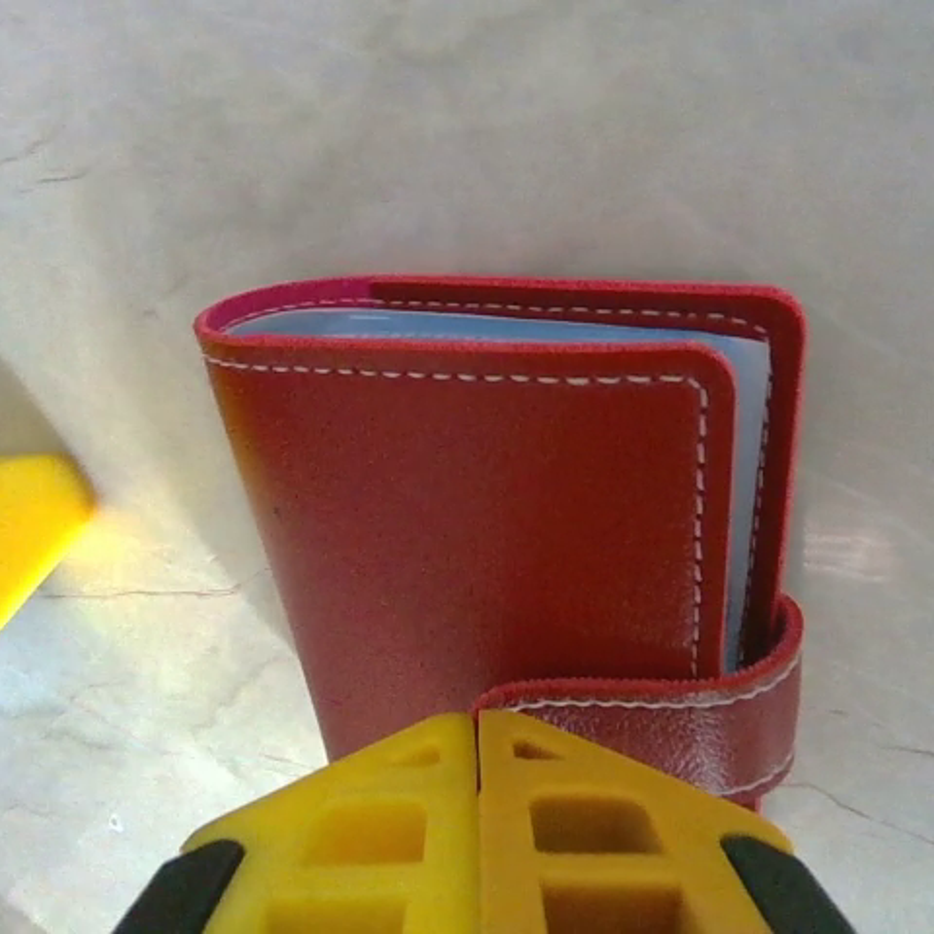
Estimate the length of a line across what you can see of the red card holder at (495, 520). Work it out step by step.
Physical size ≈ 6.8 cm
Edges: (262, 532), (783, 545)
Size in pixels = √((783 − 262)² + (545 − 532)²) = 521 px
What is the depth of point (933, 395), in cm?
9.0
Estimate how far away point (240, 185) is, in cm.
11.1
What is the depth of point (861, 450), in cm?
9.6
